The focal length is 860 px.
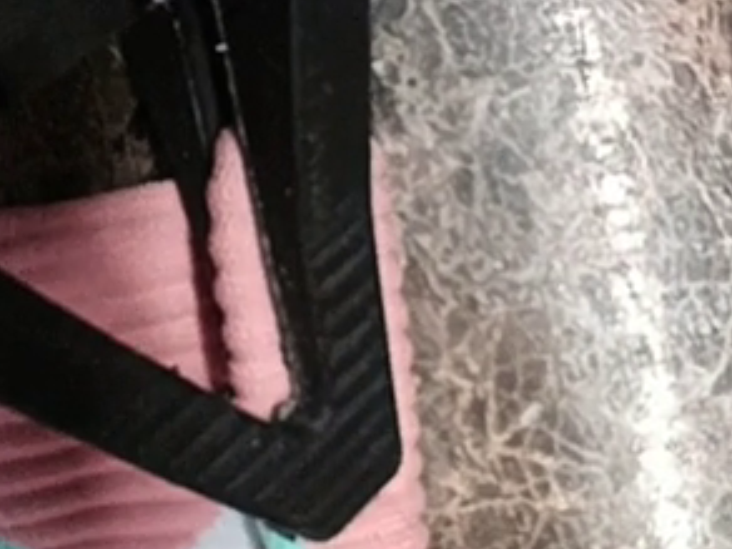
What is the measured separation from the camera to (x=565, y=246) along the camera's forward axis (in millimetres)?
116

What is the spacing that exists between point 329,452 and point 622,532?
5.0 centimetres

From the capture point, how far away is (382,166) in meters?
0.115

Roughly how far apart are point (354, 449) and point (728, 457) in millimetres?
59

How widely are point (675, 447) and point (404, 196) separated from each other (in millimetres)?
53

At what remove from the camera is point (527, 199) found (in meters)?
0.117

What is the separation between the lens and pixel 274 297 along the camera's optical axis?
0.091 m

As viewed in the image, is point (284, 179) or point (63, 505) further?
point (63, 505)

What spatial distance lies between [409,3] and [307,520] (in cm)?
7.1

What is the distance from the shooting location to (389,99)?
0.117 m

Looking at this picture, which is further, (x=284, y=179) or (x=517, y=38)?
(x=517, y=38)

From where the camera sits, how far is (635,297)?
0.116 metres

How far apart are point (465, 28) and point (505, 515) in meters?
0.068

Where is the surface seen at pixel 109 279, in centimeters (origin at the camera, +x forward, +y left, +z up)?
(10.9, 3.3, -0.1)

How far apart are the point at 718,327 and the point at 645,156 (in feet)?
0.088

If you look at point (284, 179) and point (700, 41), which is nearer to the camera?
point (284, 179)

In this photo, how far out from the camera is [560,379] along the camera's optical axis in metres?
0.116

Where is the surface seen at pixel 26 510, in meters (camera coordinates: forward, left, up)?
(0.106, 0.045, -0.032)

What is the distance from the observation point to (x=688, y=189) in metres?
0.117

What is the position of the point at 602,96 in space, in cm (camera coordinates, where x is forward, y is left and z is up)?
(11.7, -3.4, 2.5)

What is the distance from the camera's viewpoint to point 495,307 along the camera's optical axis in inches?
4.58
